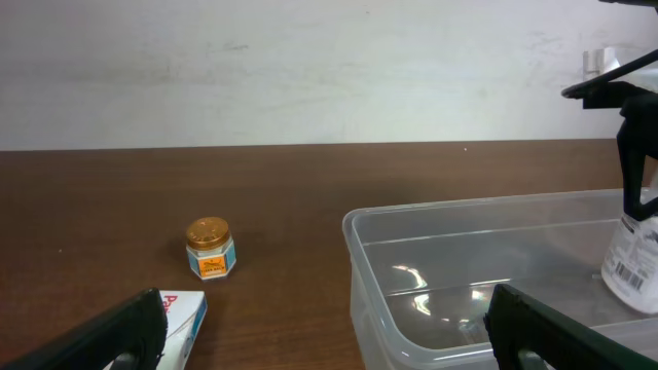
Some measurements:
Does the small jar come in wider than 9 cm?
No.

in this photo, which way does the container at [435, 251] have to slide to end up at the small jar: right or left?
Left.

